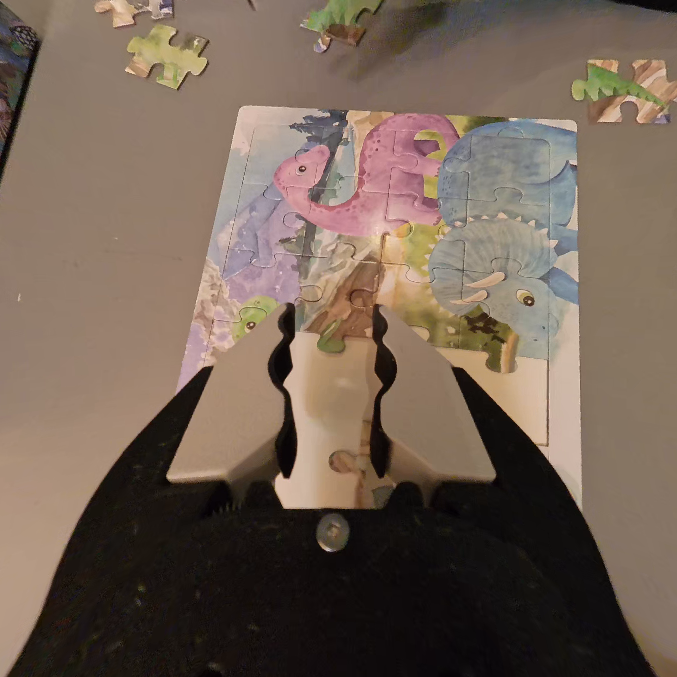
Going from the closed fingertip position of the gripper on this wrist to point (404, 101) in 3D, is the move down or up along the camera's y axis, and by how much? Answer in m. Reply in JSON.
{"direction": "up", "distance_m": 0.142}

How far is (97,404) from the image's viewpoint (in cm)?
16.4

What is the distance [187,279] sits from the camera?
0.175 metres

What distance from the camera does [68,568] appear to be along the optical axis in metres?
0.049

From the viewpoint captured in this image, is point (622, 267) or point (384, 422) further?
point (622, 267)

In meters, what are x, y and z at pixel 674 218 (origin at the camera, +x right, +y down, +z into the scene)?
(0.190, -0.068, 0.161)

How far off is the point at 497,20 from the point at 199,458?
12.14 inches

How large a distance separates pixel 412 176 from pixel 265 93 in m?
0.120

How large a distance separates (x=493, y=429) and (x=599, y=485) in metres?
0.120

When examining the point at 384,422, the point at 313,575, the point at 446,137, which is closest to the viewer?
the point at 313,575

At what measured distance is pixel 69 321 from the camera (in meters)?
0.175

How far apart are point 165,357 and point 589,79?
12.38 inches

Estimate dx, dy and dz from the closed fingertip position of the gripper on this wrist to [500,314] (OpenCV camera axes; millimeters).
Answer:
(90, 1, 5)

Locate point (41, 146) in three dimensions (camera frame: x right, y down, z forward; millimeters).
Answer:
(-209, -135, 200)

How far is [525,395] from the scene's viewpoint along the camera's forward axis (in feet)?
0.490

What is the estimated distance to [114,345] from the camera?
17.0 centimetres

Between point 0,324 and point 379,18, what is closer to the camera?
point 0,324

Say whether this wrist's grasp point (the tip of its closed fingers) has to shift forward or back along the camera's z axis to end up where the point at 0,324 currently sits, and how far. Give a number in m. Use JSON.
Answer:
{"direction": "forward", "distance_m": 0.024}

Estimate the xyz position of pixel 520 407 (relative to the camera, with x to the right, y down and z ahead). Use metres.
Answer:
(0.095, 0.036, 0.149)

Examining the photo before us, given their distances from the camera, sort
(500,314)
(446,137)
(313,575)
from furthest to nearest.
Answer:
1. (446,137)
2. (500,314)
3. (313,575)

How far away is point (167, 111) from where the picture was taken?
198mm

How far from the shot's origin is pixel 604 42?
0.184 meters

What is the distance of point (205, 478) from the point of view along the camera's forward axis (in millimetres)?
62

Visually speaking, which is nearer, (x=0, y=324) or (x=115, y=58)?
(x=0, y=324)

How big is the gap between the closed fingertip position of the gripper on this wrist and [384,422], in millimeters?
87

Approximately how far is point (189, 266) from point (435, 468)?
0.176 m

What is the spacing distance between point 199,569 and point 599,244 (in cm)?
22.5
